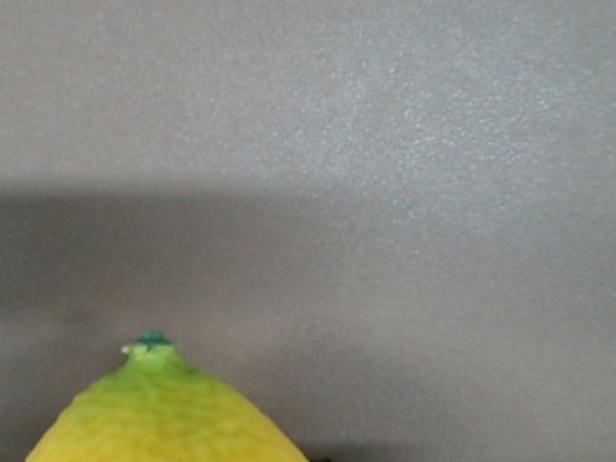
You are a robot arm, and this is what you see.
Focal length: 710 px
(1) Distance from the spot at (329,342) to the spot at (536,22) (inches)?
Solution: Close to 3.4in.
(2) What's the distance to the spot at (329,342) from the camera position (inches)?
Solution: About 6.5in.
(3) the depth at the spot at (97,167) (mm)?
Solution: 157mm, roughly.
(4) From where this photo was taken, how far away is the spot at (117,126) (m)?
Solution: Roughly 0.157m.
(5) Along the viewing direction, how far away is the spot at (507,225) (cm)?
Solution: It's about 16.7cm away.
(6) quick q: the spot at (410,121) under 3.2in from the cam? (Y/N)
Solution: N
